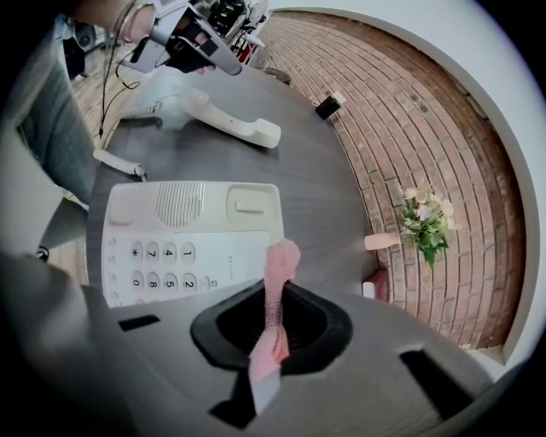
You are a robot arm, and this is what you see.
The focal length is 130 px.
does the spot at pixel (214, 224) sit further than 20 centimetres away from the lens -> No
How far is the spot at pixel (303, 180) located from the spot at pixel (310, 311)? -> 28.6 centimetres
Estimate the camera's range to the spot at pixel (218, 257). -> 11.3 centimetres
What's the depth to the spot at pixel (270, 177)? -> 25.2 centimetres
